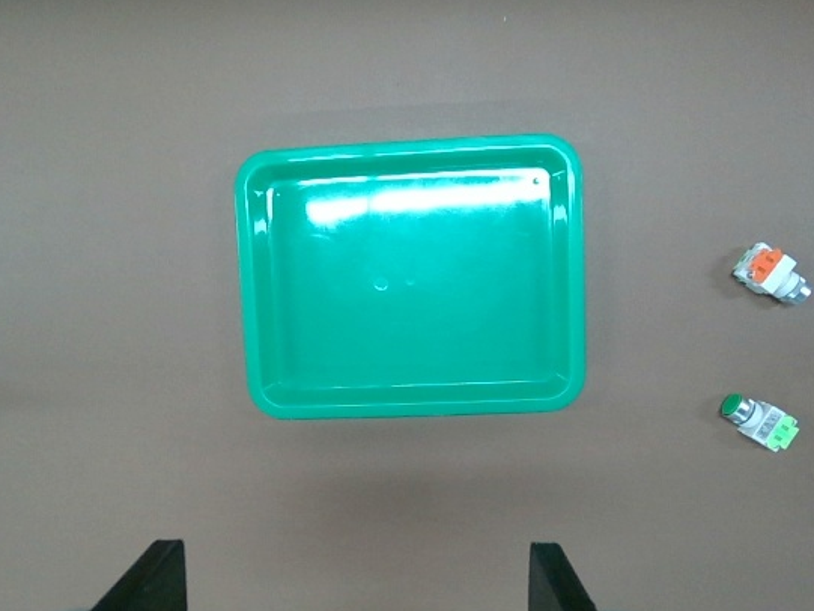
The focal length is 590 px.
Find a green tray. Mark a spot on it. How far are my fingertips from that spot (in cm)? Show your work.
Where the fingertips would meet: at (359, 555), depth ≈ 16.4 cm
Green tray: at (413, 271), depth ≈ 59.1 cm
Forward = object depth - fingertip depth = 59.1 - 16.4 = 42.7 cm
Right of the fingertips ≈ 2.8 cm
Down from the fingertips ≈ -12.6 cm
Distance = sqrt(forward^2 + right^2 + down^2) = sqrt(42.7^2 + 2.8^2 + (-12.6)^2) = 44.6 cm
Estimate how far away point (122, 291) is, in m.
0.61
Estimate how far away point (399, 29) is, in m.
0.57
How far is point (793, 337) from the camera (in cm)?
57.1
